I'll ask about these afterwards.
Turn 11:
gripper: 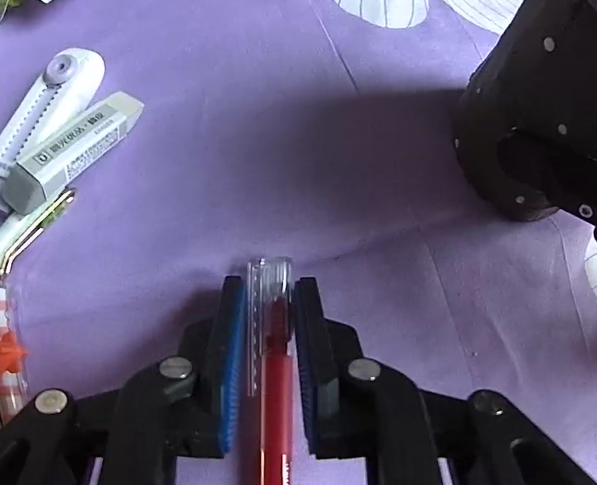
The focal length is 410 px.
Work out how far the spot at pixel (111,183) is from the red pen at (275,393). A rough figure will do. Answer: Approximately 9 cm.
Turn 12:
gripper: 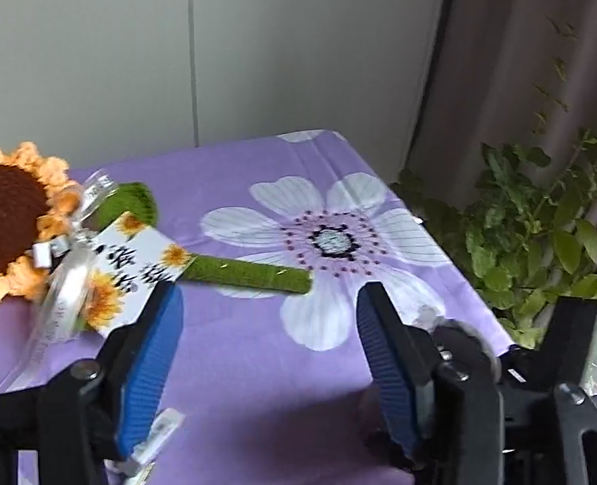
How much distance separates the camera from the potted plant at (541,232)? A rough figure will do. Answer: Approximately 63 cm.
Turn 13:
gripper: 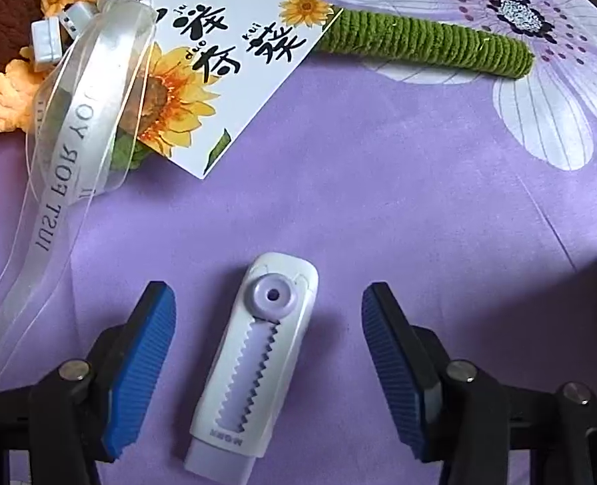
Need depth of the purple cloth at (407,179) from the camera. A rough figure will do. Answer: Approximately 16 cm.
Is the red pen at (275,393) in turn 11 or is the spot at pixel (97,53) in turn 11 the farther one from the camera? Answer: The spot at pixel (97,53) in turn 11.
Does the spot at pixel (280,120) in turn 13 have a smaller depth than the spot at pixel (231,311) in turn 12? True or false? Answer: True.
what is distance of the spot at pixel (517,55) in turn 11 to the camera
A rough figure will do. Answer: Approximately 11 cm.
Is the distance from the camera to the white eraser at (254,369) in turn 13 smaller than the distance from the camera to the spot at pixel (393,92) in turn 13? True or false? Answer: True.
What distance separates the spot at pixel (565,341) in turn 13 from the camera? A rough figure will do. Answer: Approximately 13 cm.
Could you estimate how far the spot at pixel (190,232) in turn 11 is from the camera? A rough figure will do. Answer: Approximately 14 cm.
